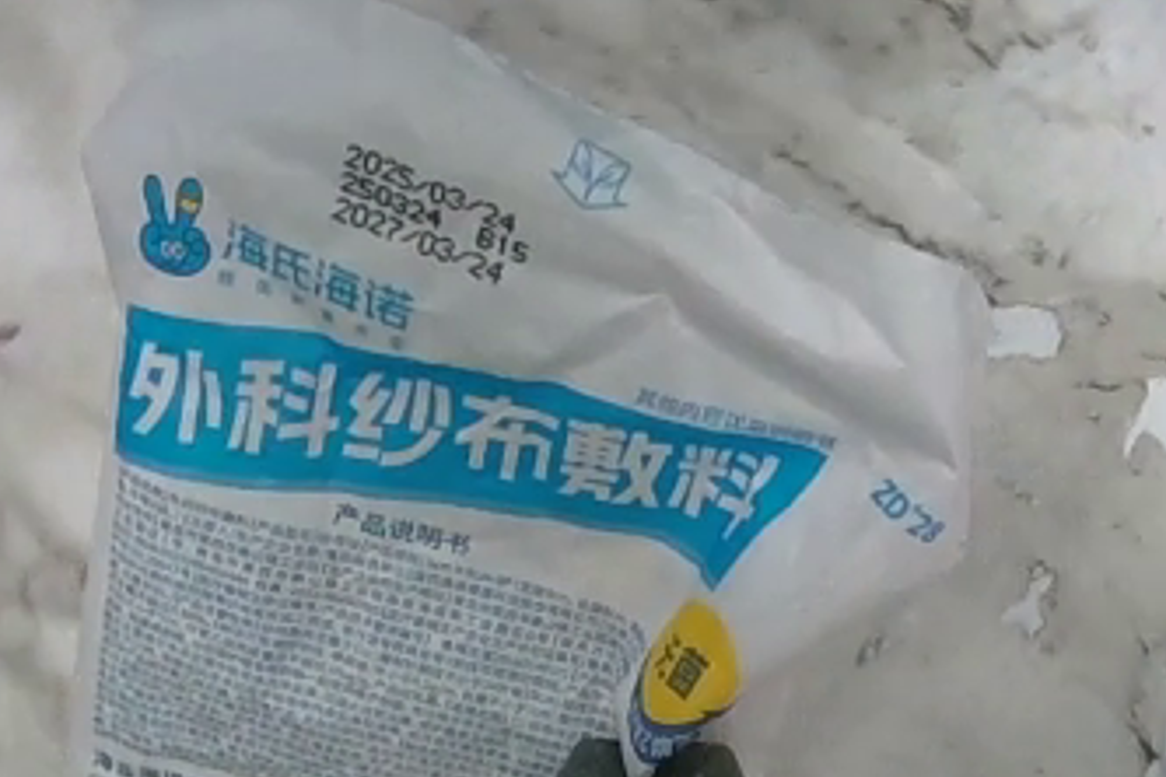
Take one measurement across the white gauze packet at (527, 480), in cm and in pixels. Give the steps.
Physical span ≈ 8.5 cm
Opposite edges: (116, 412), (956, 552)
Apparent span = sqrt((956 - 116)^2 + (552 - 412)^2) = 852 px
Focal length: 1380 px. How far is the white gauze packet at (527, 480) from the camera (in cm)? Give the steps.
Depth = focal length * physical span / apparent span = 1380 * 8.5 / 852 = 13.8 cm
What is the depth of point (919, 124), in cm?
15.8
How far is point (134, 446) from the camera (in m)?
0.138
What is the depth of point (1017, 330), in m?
0.160
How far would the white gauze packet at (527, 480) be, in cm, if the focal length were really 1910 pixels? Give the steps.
Depth = focal length * physical span / apparent span = 1910 * 8.5 / 852 = 19.1 cm
